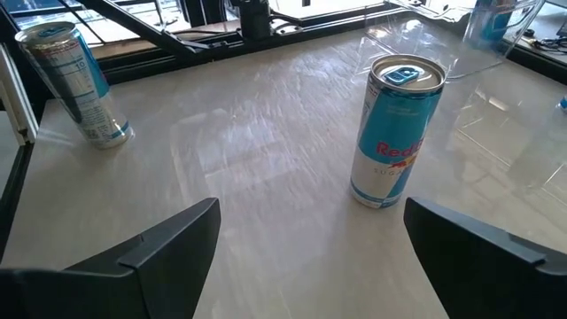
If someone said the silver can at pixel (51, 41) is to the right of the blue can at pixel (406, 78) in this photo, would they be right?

no

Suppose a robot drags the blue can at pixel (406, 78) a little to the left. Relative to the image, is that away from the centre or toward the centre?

toward the centre

